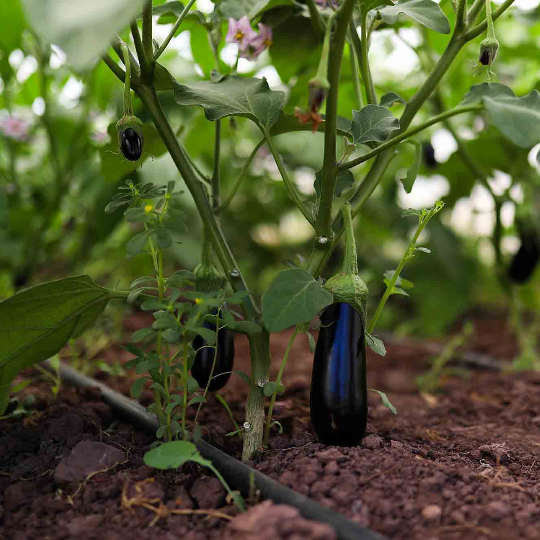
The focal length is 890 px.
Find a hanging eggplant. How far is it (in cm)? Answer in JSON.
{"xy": [342, 356], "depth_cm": 79.5}
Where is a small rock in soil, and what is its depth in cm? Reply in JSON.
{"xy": [86, 461], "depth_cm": 79.1}
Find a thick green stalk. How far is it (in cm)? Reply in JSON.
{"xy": [198, 196], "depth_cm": 82.2}
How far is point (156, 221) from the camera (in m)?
0.779
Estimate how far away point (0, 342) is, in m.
0.826
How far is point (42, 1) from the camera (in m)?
0.582
